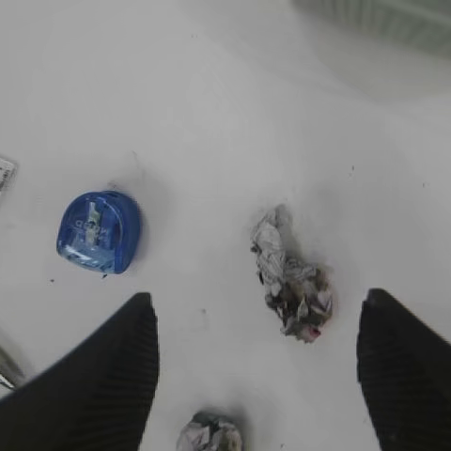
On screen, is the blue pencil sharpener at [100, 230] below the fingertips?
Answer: No.
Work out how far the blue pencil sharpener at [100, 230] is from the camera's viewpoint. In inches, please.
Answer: That's 9 inches.
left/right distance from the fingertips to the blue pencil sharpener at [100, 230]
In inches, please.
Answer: Probably 3 inches left.
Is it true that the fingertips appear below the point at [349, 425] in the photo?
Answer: No.
